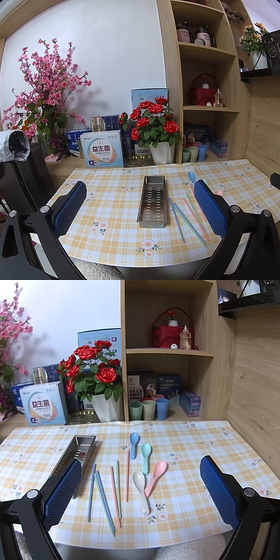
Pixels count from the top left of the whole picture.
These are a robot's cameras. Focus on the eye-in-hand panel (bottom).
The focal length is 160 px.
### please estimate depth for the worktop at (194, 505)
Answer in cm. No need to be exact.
about 37 cm

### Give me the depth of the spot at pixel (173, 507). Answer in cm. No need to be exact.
about 38 cm

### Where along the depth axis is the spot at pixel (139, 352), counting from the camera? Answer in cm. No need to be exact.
about 63 cm

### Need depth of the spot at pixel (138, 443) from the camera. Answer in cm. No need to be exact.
about 65 cm

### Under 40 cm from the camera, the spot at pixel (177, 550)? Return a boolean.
true

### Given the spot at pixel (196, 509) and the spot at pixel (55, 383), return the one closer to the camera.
the spot at pixel (196, 509)

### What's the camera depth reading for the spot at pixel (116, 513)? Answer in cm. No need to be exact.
about 36 cm

